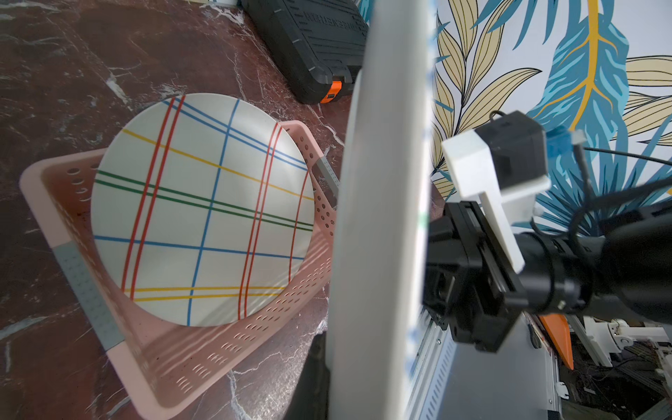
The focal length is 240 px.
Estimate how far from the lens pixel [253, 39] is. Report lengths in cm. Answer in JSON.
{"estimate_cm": 49.7}
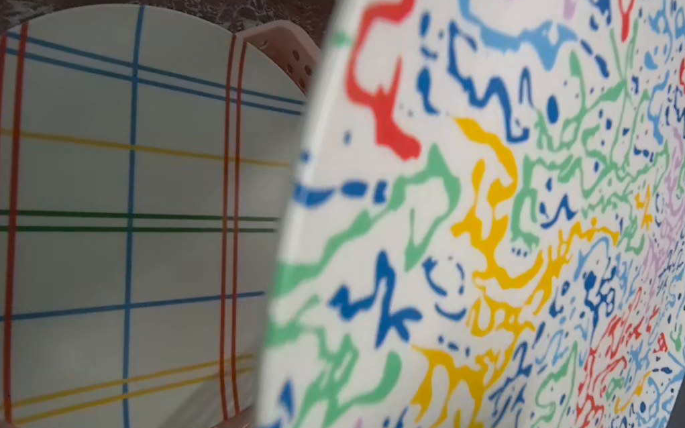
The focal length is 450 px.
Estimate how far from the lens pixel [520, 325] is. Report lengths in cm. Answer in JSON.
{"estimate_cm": 9.7}
